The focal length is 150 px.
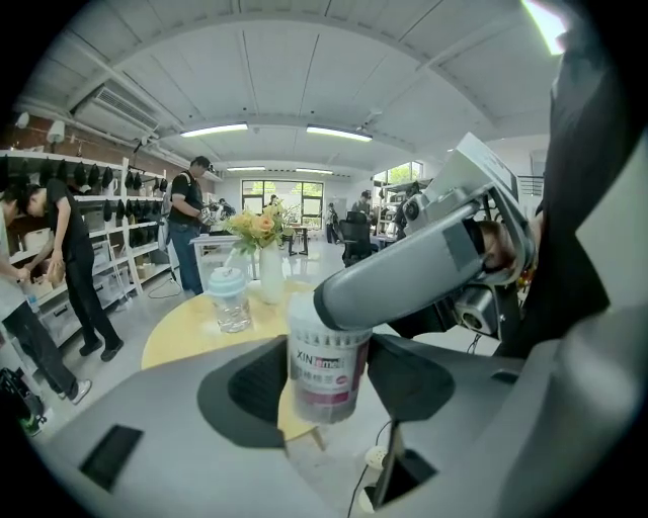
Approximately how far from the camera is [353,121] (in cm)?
224.8

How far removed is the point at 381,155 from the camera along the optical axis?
356.3cm

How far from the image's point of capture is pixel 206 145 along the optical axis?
2594 millimetres

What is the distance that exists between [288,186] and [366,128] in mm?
3118

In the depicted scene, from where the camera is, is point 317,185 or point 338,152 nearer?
point 338,152

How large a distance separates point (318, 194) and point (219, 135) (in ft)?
10.816

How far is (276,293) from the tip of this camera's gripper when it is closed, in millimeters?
387

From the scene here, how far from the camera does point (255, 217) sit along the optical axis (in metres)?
0.364

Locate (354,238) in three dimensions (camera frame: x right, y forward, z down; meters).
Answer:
(0.445, 2.195, -0.332)

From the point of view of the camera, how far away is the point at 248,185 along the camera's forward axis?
460.2 cm

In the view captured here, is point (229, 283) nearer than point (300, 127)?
Yes

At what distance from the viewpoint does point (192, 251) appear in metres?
1.486

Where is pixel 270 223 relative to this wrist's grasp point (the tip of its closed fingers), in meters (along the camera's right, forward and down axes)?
(-0.146, 0.266, -0.151)

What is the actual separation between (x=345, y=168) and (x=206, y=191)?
4.689 metres

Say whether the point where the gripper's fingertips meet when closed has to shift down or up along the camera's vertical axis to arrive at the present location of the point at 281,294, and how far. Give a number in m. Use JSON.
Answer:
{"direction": "down", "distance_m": 0.058}

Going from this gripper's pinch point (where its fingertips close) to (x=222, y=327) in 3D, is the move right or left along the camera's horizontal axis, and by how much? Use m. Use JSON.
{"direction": "left", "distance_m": 0.261}

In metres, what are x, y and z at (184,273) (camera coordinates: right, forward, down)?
(-1.739, 1.509, 0.160)

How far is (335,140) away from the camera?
9.825ft

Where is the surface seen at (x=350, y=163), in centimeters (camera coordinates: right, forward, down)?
(83.2, 430.9, -308.9)

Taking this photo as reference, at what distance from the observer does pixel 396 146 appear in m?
2.689

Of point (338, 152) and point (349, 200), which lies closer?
point (338, 152)

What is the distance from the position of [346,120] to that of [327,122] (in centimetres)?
36.0

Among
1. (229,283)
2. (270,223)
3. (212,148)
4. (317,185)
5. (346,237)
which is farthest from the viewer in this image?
(317,185)

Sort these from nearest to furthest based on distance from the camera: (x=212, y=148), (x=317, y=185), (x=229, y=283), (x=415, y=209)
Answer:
(x=415, y=209) → (x=229, y=283) → (x=212, y=148) → (x=317, y=185)

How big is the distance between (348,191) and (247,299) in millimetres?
5388

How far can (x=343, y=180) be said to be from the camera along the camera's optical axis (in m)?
4.878

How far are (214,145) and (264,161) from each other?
1491mm
